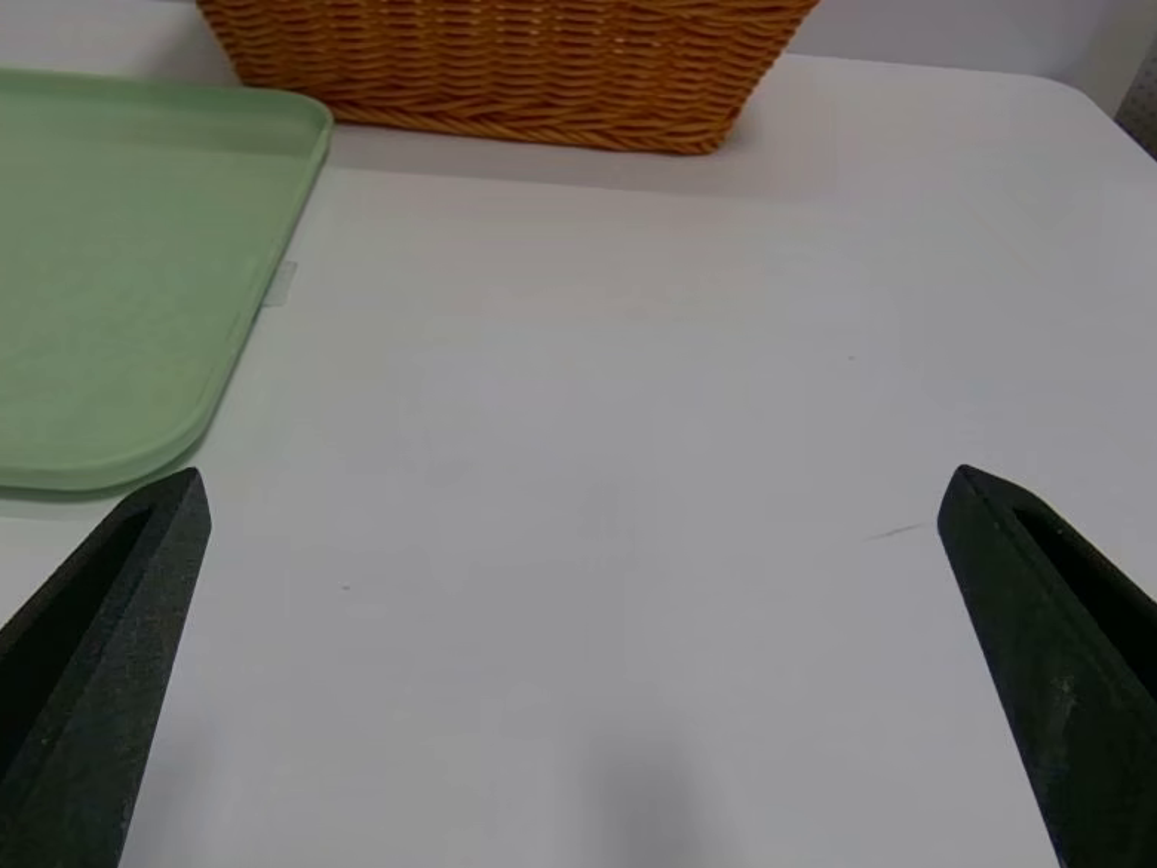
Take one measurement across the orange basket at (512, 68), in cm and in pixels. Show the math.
Real size ≈ 23.1 cm
Opposite edges: (239, 77), (761, 77)
Size in pixels = 761 - 239 = 522 px
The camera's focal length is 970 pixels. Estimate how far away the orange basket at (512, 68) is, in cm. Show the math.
Depth = focal length * real size / size in pixels = 970 * 23.1 / 522 = 42.9 cm
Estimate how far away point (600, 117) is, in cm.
42.8
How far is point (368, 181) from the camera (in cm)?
40.5
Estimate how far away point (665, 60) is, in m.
0.400
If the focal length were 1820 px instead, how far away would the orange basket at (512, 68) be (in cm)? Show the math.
Depth = focal length * real size / size in pixels = 1820 * 23.1 / 522 = 80.5 cm
